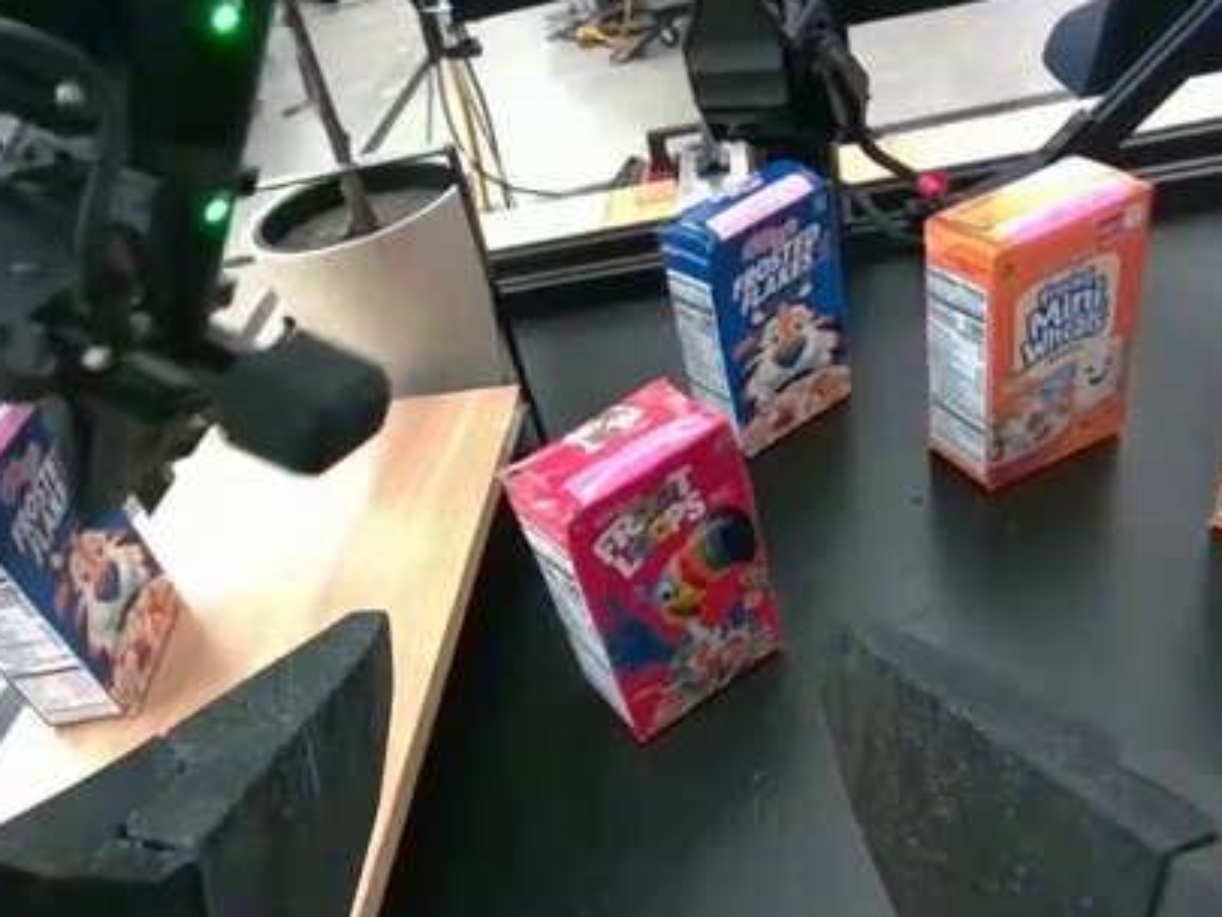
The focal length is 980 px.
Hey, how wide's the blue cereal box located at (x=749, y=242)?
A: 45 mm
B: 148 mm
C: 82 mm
C
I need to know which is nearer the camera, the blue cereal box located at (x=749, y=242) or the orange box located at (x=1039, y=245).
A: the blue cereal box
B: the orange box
B
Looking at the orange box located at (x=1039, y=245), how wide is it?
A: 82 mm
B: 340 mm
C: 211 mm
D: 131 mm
A
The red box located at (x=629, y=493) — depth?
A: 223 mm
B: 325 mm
B
